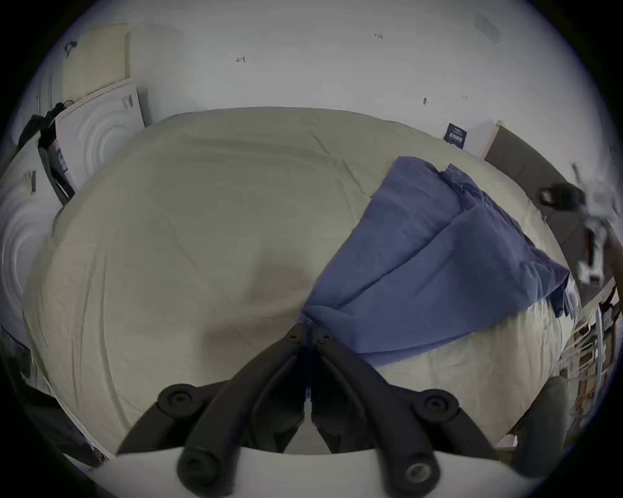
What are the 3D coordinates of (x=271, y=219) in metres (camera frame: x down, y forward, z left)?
(-0.033, 0.194, 0.043)

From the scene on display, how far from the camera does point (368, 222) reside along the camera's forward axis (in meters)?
0.208

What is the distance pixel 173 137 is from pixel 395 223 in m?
0.617

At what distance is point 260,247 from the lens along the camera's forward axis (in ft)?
0.564

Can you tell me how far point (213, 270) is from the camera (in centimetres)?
15.3

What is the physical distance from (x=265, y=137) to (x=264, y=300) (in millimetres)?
357

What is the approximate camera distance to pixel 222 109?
688 mm

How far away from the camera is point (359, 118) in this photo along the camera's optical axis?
645 mm

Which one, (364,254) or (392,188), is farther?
(392,188)

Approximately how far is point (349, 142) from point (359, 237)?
0.300m

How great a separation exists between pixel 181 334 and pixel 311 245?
14.4 centimetres

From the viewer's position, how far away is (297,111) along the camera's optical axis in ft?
2.060

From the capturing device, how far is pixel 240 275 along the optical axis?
0.154 metres

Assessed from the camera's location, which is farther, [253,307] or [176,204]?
[176,204]

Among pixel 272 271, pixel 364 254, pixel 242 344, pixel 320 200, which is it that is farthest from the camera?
pixel 320 200

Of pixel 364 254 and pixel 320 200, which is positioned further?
pixel 320 200

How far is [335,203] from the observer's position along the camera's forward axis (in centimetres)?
22.0

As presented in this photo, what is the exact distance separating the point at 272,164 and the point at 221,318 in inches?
9.17

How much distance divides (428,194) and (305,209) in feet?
0.713

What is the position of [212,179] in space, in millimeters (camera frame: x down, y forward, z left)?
(-102, 230, 145)

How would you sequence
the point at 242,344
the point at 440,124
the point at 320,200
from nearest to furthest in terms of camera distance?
1. the point at 242,344
2. the point at 320,200
3. the point at 440,124

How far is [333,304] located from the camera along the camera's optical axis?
15.4 cm

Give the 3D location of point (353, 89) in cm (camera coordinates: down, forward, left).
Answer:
(-79.5, 66.9, -20.6)
